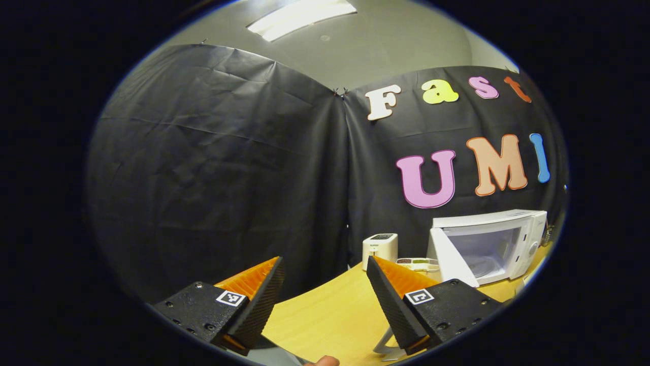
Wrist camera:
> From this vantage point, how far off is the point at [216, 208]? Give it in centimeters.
Maybe 44.1 cm.
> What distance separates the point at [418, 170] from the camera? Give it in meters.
Depth: 0.705 m.
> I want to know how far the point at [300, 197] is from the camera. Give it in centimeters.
It's about 69.1 cm away.
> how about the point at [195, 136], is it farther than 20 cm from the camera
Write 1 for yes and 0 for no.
1
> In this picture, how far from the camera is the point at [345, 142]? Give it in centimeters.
It's 98.9 cm away.
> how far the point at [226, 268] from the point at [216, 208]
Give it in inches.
Straight line: 9.4 in.
